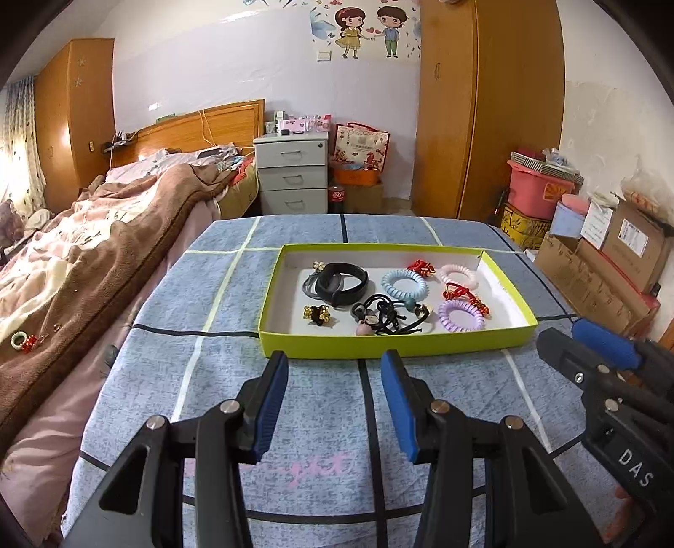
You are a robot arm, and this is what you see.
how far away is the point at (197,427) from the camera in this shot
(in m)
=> 0.063 m or so.
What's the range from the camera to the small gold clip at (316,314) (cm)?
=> Maybe 24.8 cm.
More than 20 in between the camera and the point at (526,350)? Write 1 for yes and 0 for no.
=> 0
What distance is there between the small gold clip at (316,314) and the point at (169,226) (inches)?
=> That's roughly 23.4 in.
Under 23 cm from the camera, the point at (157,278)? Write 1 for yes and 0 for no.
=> 0
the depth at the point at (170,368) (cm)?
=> 19.8 cm from the camera.
